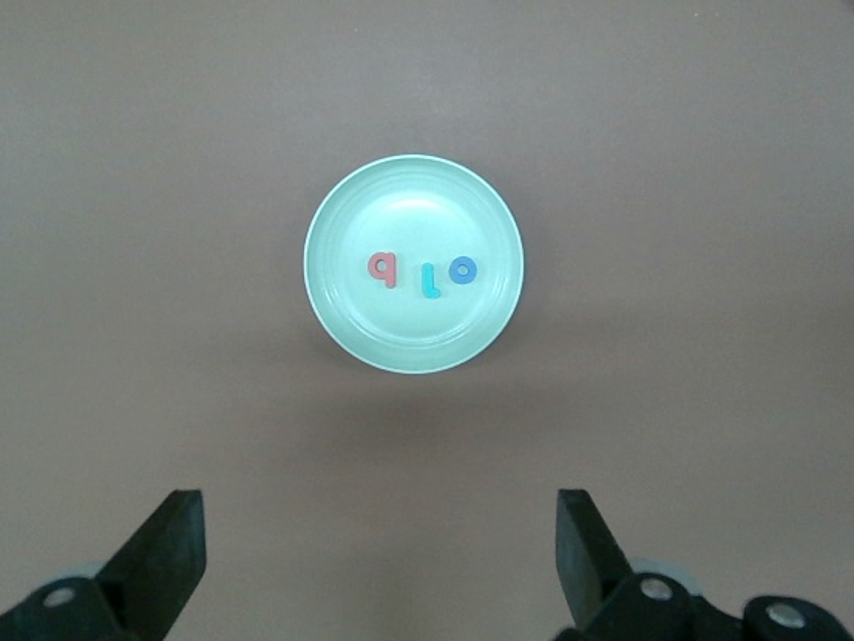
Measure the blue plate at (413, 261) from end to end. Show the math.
Real span ~ 19.6 cm
Edges: (413, 155), (413, 373)
Span in pixels = 373 - 155 = 218 px
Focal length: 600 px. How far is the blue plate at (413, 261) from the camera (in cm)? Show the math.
Depth = focal length * real span / span in pixels = 600 * 19.6 / 218 = 53.9 cm
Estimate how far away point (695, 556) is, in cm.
59.0
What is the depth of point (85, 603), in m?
0.101
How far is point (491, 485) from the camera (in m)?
0.584
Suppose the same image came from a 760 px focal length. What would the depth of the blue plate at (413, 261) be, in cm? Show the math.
Depth = focal length * real span / span in pixels = 760 * 19.6 / 218 = 68.3 cm
